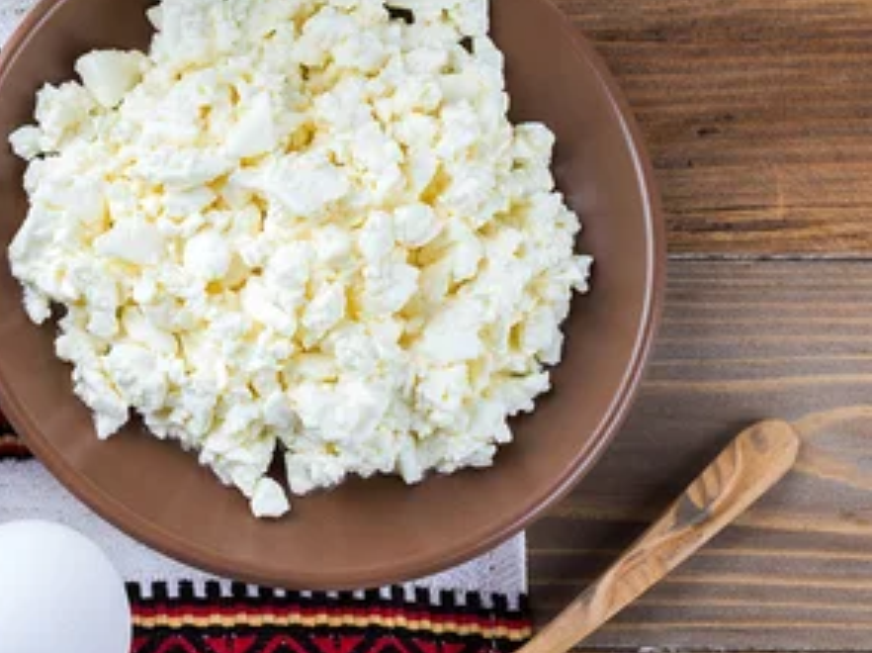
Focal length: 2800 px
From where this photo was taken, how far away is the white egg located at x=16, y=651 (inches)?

23.3 inches

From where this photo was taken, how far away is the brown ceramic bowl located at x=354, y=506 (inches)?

24.9 inches

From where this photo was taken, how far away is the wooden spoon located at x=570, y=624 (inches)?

25.7 inches

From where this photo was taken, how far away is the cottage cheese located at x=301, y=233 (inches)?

24.0 inches

